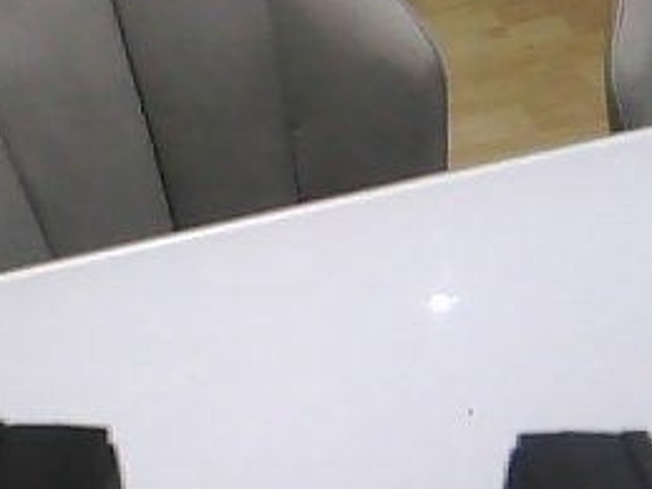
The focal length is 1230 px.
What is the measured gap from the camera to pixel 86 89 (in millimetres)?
1118

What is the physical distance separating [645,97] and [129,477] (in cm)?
52.2

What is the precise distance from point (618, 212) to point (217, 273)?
0.271 meters

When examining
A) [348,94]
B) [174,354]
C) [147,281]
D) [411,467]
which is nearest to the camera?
[411,467]

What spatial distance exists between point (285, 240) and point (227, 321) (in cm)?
9.1

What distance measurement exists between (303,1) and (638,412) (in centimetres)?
55.0

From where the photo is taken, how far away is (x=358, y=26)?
1.066 meters

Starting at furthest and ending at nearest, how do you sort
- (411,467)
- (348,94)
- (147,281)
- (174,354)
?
(348,94) → (147,281) → (174,354) → (411,467)

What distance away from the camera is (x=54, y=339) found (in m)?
0.808

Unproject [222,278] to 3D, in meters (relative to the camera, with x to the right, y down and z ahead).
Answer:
(-0.070, 0.023, 0.834)

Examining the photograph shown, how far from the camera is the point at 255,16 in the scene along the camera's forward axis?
1.106 meters

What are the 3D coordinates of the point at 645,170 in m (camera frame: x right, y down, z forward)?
(0.221, -0.052, 0.858)

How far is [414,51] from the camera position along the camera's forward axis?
1.055m

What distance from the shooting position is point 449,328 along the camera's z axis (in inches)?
29.54

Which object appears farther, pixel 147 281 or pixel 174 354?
pixel 147 281

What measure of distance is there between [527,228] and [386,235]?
9.5cm

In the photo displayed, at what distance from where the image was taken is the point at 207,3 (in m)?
1.110

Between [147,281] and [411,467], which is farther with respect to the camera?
[147,281]

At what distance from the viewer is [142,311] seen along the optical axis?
0.819 metres

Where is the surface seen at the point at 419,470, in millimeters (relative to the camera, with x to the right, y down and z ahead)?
(49, 119, 655)

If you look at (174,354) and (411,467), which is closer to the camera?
(411,467)

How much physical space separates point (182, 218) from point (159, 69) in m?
0.148

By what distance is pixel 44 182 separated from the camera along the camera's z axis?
1.114 m
